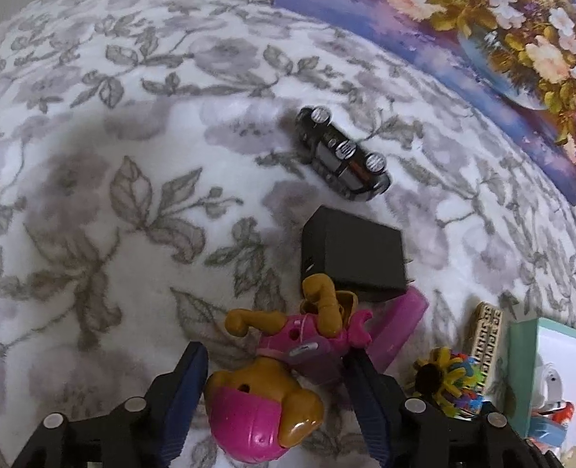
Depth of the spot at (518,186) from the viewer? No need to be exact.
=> 27cm
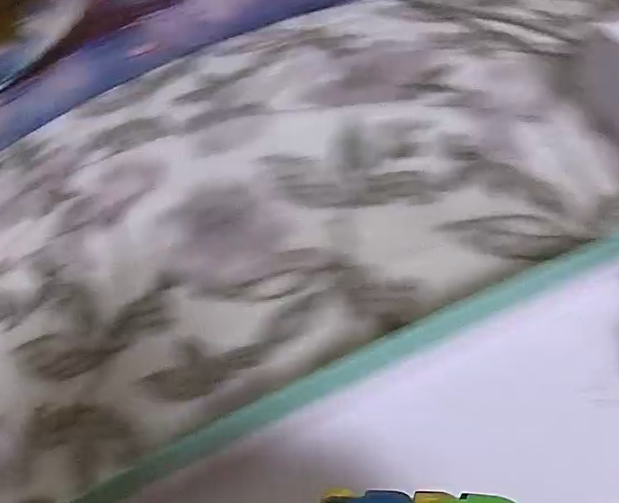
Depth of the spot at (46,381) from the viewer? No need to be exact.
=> 24cm
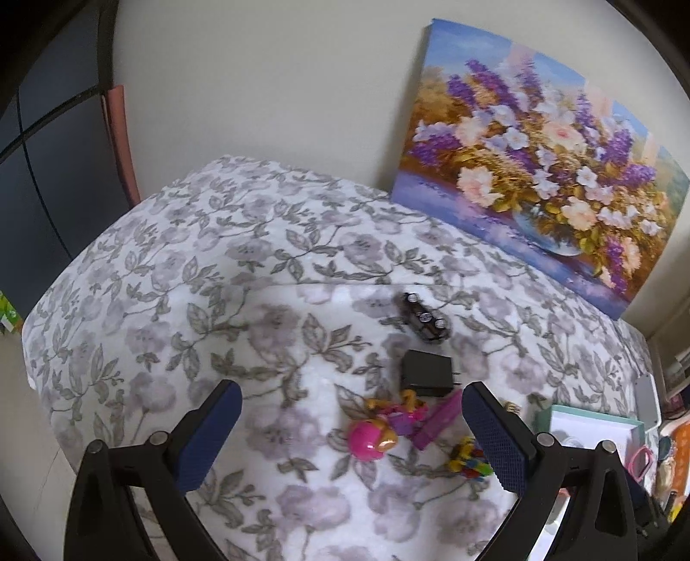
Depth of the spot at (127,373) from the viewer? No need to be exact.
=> 22cm
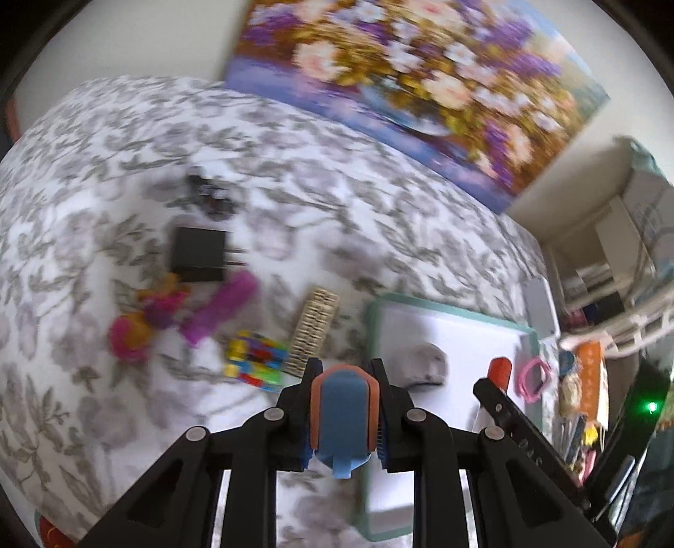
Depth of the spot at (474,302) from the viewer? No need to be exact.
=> 32cm
